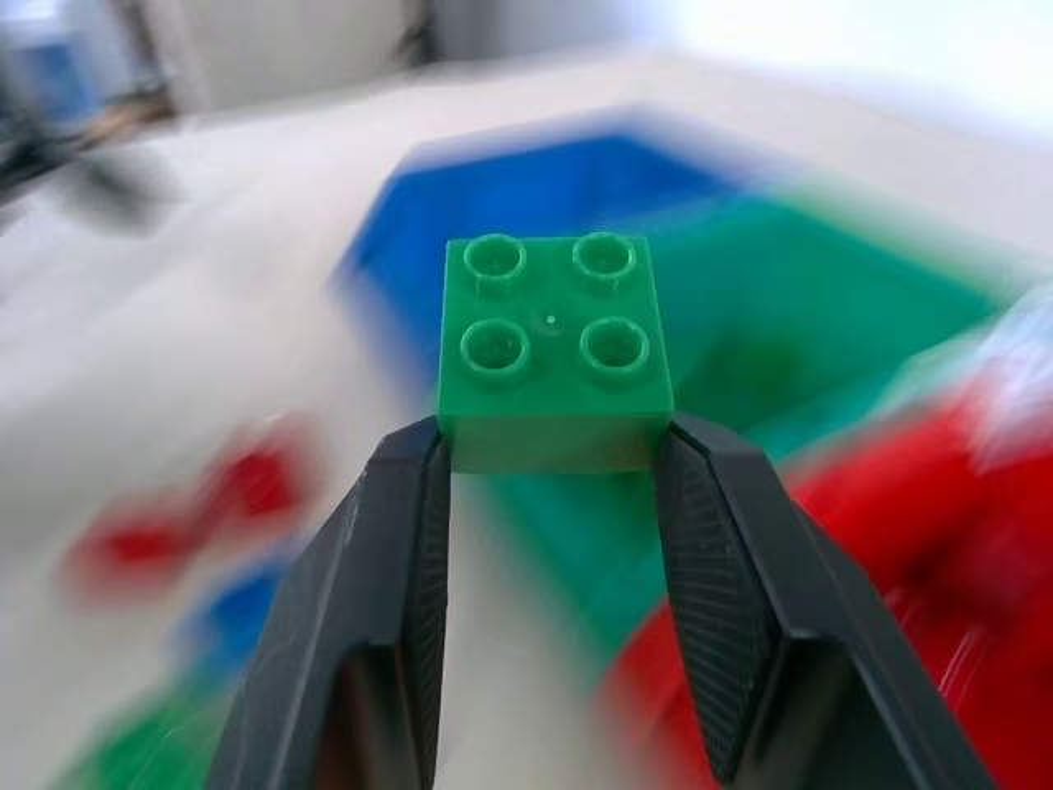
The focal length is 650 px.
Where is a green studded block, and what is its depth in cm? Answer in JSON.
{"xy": [555, 351], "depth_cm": 9.3}
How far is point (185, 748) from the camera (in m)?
0.164
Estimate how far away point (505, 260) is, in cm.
10.1
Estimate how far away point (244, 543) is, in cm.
23.3
